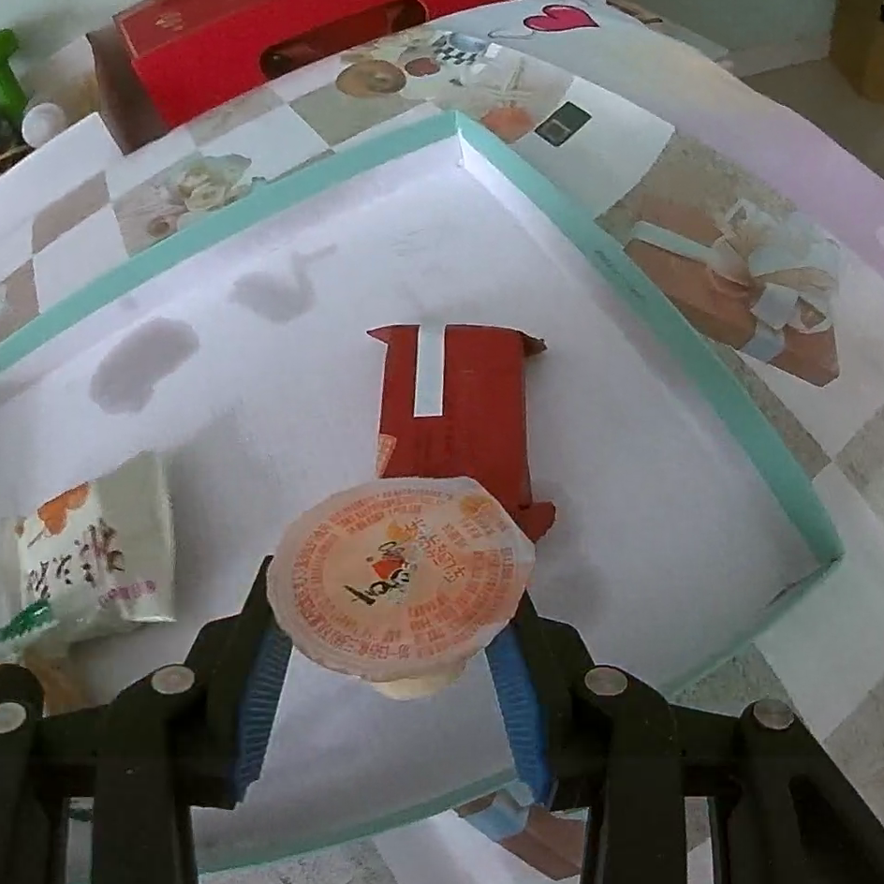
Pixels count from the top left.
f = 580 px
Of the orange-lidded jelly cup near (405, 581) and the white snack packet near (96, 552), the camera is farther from the white snack packet.
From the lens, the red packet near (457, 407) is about 16cm away.
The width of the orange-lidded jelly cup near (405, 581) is 5cm.
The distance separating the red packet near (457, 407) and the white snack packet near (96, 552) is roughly 13cm.
